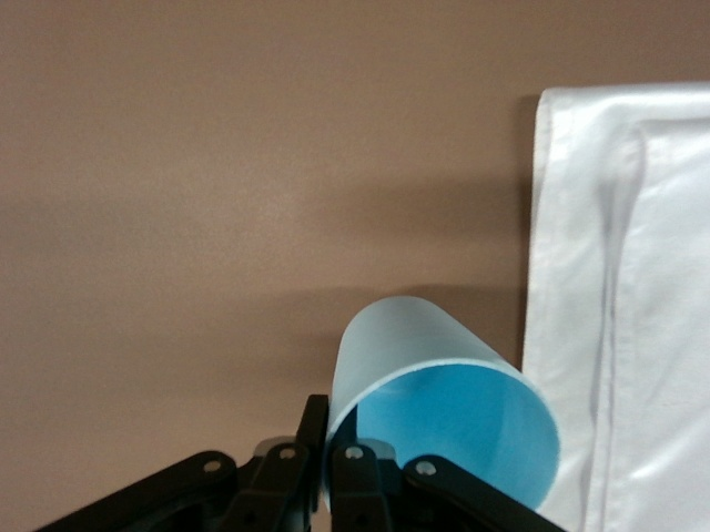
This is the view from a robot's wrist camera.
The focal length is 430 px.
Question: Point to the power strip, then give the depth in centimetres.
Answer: not in view

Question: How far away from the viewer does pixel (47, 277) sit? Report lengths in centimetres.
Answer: 24.6 centimeters

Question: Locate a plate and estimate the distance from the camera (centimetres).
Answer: no plate in view

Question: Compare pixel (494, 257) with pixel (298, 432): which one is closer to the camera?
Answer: pixel (298, 432)

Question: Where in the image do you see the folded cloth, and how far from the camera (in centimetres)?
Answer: (621, 277), 22.3 centimeters

